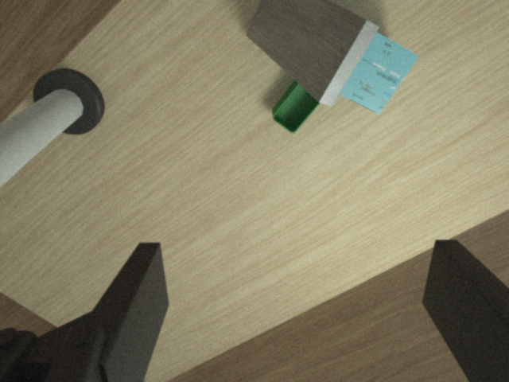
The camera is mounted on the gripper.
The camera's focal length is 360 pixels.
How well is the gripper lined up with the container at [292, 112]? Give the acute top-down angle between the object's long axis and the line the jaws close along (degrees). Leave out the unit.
52

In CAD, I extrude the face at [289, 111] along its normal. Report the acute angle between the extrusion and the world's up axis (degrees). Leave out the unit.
0

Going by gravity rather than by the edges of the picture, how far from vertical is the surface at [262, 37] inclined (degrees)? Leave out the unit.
26

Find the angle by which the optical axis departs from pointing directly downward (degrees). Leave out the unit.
31

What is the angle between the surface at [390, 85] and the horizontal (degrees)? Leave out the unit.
0

